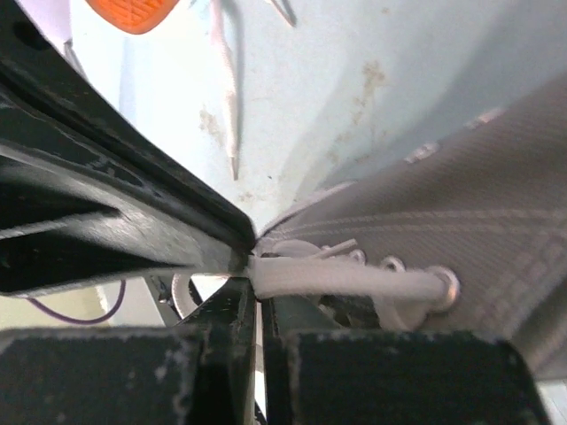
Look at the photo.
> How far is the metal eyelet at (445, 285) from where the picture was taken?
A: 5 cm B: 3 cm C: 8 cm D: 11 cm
C
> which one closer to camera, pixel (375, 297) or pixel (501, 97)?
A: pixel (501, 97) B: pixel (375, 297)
B
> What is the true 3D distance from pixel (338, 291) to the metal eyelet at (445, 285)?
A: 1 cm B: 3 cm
B
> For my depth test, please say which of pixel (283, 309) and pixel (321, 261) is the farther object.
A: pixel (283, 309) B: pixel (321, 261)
B
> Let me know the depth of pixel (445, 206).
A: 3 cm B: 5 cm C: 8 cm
C
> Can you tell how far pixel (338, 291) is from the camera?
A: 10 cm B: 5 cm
A
